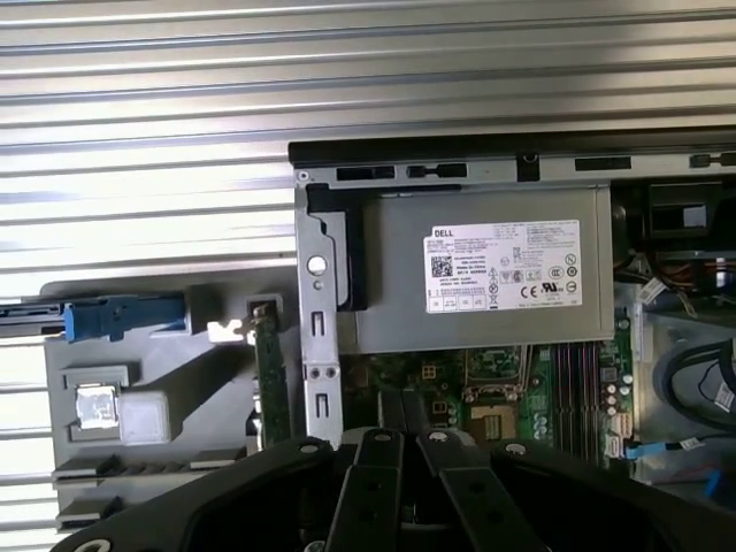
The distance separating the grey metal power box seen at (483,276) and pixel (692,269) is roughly 9.0 in.
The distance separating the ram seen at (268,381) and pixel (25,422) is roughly 9.4 in.
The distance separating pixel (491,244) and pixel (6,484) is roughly 17.6 in.
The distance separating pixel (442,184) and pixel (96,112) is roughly 12.6 in.
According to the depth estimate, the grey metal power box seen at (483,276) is 8.8 in from the camera.
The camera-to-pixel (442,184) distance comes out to 8.4 in.
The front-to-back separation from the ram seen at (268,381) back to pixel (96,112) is 2.5 in.
